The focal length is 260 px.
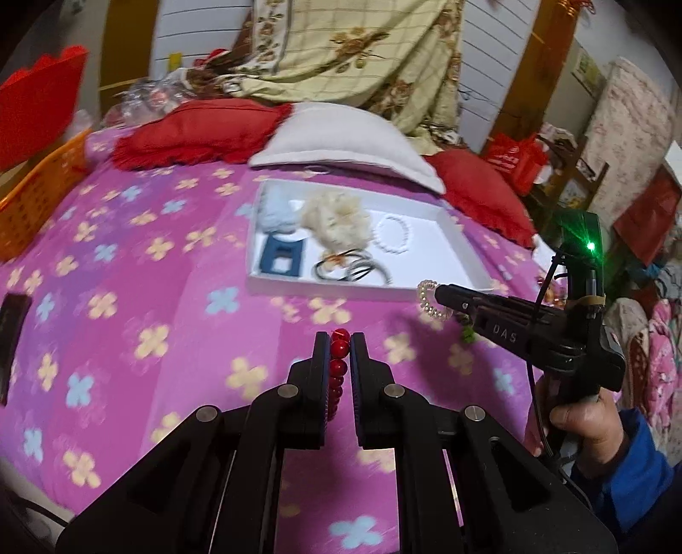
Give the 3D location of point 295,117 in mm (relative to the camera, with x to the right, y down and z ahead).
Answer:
(-93, -355, 496)

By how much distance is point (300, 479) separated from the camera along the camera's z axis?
0.17 meters

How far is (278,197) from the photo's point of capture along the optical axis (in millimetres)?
342

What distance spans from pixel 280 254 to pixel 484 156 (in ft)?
4.78

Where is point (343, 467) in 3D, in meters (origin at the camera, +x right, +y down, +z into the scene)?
(0.005, 0.157, 0.179)

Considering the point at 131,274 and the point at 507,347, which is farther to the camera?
the point at 131,274

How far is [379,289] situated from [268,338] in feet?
0.43

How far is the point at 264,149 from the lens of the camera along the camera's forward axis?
1.505 ft

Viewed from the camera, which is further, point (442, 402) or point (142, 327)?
point (442, 402)

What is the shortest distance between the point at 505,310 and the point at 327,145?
0.45 meters

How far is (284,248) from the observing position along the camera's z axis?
0.996 feet

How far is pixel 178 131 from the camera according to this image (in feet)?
1.36

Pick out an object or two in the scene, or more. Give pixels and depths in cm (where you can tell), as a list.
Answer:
- pink flowered bedspread [128, 298]: 22.4 cm
- red bead bracelet [340, 367]
- shallow white tray [465, 251]: 40.7 cm
- orange basket [39, 195]
- blue sleeve [631, 469]
- blue card [281, 259]: 30.4 cm

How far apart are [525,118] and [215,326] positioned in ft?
5.63

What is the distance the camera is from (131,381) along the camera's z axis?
17.3cm

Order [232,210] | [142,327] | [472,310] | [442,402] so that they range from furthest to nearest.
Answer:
[232,210] > [442,402] > [142,327] > [472,310]

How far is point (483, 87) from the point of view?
0.93m

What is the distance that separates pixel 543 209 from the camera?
964 millimetres
